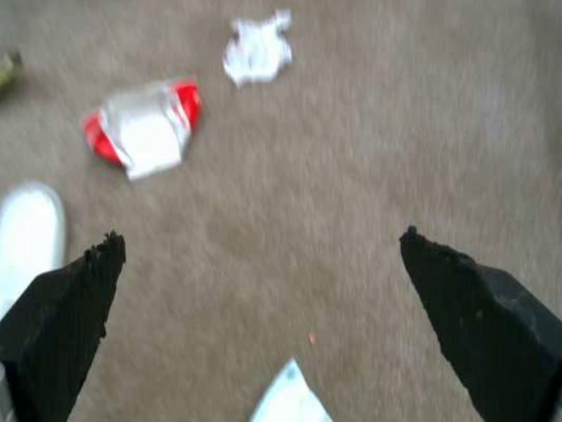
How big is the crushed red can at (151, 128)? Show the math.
Physical span ≈ 13.8 cm
Edge pixels: (89, 146), (199, 116)
Span in the image = √((199 − 89)² + (146 − 116)²) = 114 px
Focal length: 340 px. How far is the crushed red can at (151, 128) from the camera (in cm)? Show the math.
Distance = focal length × physical span ÷ span in the image = 340 × 13.8 ÷ 114 = 41.2 cm
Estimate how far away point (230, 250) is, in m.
0.382
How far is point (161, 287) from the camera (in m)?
0.365
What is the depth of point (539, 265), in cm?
36.4
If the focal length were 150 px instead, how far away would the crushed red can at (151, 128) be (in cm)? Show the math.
Distance = focal length × physical span ÷ span in the image = 150 × 13.8 ÷ 114 = 18.2 cm
